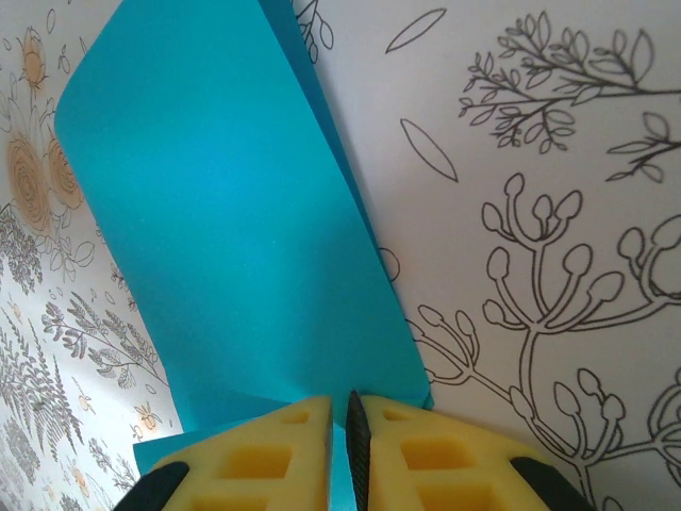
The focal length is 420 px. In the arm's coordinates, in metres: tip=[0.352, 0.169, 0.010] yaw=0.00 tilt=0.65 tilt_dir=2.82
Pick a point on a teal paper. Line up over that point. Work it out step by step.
Teal paper: pixel (228, 215)
Where the gripper would land: (350, 412)
Gap right in the image: about -0.034 m
Gap up in the image: about 0.042 m
Image right, in the arm's axes = (cos(yaw), sin(yaw)) = (cos(0.00), sin(0.00)) = (1.000, 0.000)
Image up, in the arm's axes = (-sin(yaw), cos(yaw)) = (0.000, 1.000)
Move = gap right * image right + gap up * image up = -0.034 * (1.000, 0.000) + 0.042 * (0.000, 1.000) = (-0.034, 0.042) m
Target = tip + move = (0.352, 0.169) + (-0.034, 0.042) = (0.318, 0.211) m
Distance to move = sqrt((-0.034)^2 + 0.042^2) = 0.054 m
Lined up to begin with (within 0.02 m)? 0.054 >= 0.02, so no
